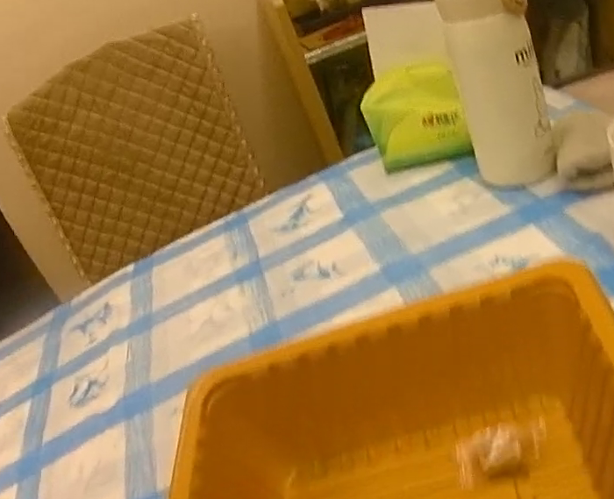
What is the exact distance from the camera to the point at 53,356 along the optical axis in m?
0.62

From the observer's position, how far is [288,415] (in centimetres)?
34.3

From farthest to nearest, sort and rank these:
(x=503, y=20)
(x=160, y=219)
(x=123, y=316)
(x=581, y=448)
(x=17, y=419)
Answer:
(x=160, y=219) > (x=123, y=316) > (x=17, y=419) > (x=503, y=20) > (x=581, y=448)

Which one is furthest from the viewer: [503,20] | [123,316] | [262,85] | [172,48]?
[262,85]

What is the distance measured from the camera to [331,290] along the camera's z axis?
501mm

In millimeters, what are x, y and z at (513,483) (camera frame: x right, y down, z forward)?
(97, 110, 286)

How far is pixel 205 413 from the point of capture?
0.33 metres

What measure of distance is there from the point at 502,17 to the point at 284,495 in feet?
1.20

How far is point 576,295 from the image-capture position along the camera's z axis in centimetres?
28.6

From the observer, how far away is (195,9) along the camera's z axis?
1.34 meters

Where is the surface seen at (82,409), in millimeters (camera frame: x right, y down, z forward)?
(-191, 124, 514)

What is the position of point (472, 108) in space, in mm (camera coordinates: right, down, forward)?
(129, -117, 514)

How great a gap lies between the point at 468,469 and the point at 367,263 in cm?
23.5

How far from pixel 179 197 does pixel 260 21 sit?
1.380 feet

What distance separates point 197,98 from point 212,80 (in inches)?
1.76

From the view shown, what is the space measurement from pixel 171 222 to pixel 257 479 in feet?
3.36

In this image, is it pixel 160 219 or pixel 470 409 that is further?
pixel 160 219

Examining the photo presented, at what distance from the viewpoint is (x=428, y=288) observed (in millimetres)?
451

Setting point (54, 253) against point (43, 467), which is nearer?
point (43, 467)

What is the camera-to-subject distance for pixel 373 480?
1.065ft

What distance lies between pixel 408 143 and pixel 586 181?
187 millimetres

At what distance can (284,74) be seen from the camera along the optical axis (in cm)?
144.1

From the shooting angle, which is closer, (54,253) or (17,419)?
(17,419)
